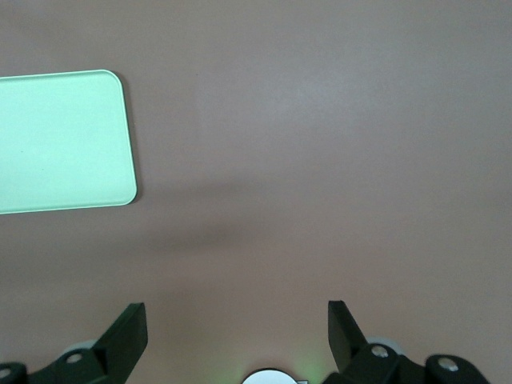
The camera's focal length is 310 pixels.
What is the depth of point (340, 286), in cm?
67.4
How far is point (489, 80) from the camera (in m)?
0.593
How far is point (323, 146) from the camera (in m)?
0.619
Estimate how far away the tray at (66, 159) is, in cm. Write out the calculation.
Physical span ≈ 26.5 cm
Opposite edges: (59, 74), (69, 208)
Span in pixels = √((69 − 59)² + (208 − 74)²) = 134 px
Distance from the camera = focal length × physical span ÷ span in pixels = 310 × 26.5 ÷ 134 = 61.3 cm
